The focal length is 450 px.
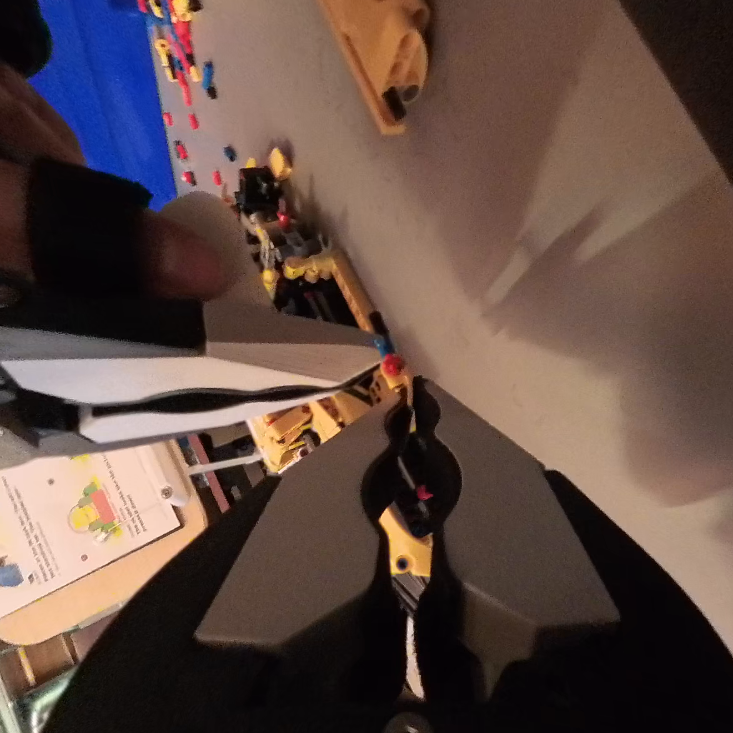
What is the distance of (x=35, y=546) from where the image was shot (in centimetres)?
48.0

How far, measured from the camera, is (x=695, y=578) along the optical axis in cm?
10.8

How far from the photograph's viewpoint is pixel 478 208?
14.8cm

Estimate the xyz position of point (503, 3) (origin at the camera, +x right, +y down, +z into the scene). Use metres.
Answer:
(0.036, -0.088, 0.121)

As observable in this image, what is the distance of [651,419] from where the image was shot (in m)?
0.109

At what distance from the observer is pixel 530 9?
0.115 m

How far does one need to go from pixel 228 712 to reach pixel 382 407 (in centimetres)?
7.7

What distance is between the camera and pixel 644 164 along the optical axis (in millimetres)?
98

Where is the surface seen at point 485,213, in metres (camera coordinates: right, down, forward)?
(0.039, -0.047, 0.146)

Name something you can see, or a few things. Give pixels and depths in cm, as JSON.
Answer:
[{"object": "blue mat", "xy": [105, 43], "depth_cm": 44.2}, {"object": "assembly", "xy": [393, 367], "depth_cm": 12.5}, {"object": "instruction sheet", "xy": [30, 527], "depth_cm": 48.6}]

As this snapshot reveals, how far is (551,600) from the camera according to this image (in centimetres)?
6.2

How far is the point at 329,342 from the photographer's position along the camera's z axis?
0.139 metres

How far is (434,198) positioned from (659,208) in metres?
0.083

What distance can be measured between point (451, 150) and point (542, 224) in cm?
4.3
